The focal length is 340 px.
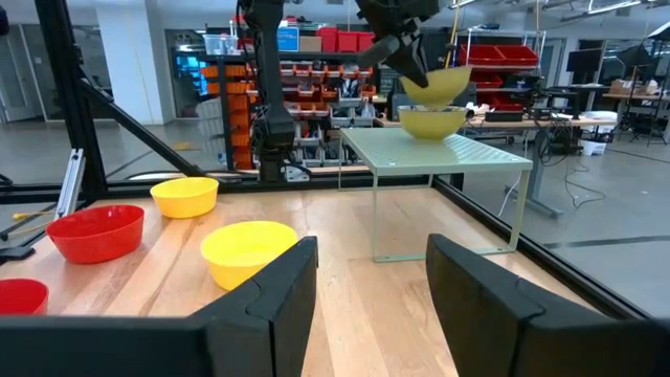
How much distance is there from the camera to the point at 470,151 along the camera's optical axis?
0.519 metres

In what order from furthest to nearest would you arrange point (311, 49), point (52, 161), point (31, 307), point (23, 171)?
1. point (52, 161)
2. point (23, 171)
3. point (311, 49)
4. point (31, 307)

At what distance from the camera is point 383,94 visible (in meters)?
2.611

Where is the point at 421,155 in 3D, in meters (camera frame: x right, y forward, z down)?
(0.124, 0.489, -0.050)

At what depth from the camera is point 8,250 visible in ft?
1.566

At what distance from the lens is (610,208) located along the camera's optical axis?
9.447ft

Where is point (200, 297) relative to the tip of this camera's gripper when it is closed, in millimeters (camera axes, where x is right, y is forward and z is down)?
(-168, 283, 107)

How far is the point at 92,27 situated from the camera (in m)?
4.513

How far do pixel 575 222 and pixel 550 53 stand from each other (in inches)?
111.97

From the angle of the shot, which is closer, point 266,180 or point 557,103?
point 266,180

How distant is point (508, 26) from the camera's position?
14.420ft

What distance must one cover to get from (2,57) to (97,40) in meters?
1.258

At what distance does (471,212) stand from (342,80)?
1801 mm

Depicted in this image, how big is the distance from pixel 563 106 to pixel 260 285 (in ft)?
13.269

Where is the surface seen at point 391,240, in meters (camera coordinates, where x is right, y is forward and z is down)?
(0.087, 0.532, 0.079)

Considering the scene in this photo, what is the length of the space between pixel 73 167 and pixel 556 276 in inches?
32.16

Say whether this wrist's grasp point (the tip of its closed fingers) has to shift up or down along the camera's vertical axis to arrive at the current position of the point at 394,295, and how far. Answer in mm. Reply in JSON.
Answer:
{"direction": "down", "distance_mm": 106}

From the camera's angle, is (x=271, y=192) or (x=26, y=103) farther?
(x=26, y=103)

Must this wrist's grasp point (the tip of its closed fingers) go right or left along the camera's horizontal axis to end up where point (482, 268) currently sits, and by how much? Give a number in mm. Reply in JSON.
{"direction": "right", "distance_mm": 23}

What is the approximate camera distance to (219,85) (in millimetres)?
2528

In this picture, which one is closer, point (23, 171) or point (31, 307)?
point (31, 307)

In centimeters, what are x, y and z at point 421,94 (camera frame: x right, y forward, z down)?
(13.7, 54.3, -15.3)

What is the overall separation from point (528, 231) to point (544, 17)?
3.305m

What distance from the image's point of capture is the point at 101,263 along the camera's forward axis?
46.1cm

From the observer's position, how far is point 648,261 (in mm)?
2081

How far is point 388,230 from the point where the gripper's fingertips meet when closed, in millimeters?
466

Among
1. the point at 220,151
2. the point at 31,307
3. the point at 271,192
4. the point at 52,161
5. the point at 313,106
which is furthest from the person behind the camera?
the point at 52,161
